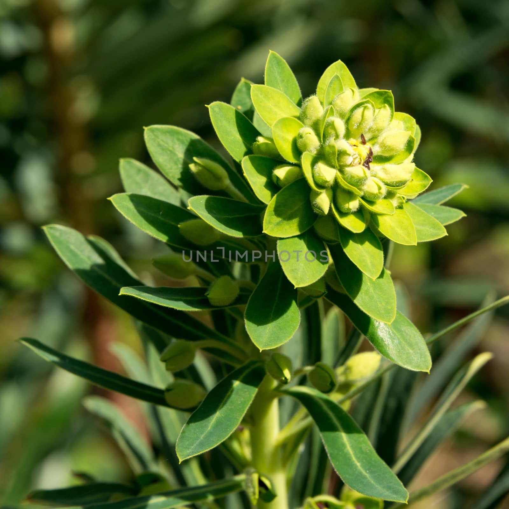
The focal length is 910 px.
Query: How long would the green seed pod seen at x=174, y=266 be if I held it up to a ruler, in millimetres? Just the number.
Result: 13
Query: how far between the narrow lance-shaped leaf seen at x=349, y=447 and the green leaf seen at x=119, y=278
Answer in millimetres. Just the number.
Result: 80
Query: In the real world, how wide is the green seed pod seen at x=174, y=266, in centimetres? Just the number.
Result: 0.7
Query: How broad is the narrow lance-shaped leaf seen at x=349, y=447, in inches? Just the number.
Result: 0.4
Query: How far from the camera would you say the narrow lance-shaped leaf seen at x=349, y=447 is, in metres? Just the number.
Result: 0.236
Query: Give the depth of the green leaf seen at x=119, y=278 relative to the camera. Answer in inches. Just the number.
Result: 10.1
